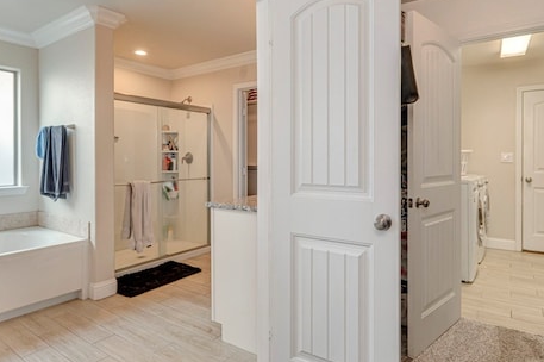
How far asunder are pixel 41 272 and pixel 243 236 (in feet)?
5.84

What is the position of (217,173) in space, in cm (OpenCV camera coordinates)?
(-73, -11, 455)

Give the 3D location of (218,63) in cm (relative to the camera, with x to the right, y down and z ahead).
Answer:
(-69, -153, 438)

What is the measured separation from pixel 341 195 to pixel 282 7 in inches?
37.5

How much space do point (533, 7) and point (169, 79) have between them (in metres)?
4.22

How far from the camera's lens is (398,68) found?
1323 millimetres

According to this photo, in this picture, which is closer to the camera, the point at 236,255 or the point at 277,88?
the point at 277,88

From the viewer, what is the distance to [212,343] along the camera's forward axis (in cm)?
226

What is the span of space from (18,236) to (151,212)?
1.18 metres

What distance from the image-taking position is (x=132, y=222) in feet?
11.8

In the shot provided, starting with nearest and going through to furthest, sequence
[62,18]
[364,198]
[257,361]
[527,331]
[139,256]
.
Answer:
[364,198] < [257,361] < [527,331] < [62,18] < [139,256]

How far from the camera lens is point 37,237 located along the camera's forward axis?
316 cm

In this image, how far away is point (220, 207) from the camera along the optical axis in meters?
2.22

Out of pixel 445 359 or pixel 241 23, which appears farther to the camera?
pixel 241 23

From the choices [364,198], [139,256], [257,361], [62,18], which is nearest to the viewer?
[364,198]

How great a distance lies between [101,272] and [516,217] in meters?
4.79

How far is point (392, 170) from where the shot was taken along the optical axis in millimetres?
1351

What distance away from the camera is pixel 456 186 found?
232 centimetres

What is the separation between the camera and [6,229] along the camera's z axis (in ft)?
10.7

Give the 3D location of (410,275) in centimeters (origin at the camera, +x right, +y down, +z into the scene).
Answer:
(82, 56, 202)

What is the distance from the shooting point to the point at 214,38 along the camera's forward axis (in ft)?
11.7

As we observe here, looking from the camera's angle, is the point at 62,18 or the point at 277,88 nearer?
the point at 277,88

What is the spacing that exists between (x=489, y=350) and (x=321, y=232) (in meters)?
1.49
